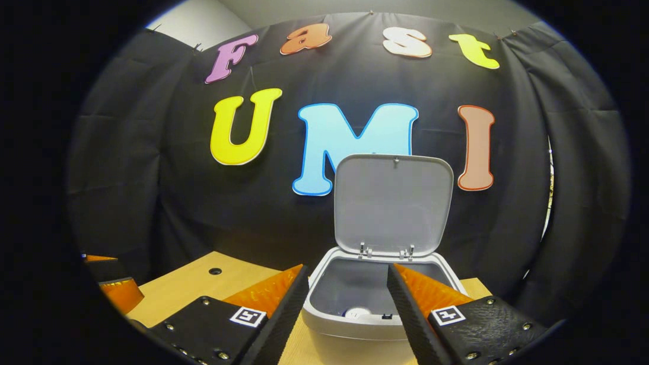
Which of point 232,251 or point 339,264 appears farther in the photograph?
point 232,251

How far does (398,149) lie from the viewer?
0.45 metres

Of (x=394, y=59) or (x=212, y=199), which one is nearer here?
(x=394, y=59)

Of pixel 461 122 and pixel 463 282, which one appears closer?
pixel 461 122

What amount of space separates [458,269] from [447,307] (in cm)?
65.3

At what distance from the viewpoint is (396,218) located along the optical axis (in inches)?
11.19

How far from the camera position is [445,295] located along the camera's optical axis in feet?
0.25

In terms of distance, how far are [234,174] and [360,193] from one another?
0.48 metres

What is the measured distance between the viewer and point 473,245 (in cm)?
45.6

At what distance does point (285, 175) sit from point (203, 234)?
504mm

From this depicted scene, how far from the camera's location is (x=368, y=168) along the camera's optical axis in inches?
11.02

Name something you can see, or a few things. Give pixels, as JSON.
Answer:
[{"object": "bin", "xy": [352, 336]}]

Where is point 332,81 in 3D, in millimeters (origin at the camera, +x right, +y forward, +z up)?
(15, 512, 359)

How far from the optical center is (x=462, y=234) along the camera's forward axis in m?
0.46

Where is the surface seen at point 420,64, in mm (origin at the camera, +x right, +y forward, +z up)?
(298, 444, 451)

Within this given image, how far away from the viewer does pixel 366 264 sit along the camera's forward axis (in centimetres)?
30.6

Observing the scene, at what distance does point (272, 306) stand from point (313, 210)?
0.45 metres

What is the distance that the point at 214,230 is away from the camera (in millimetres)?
657
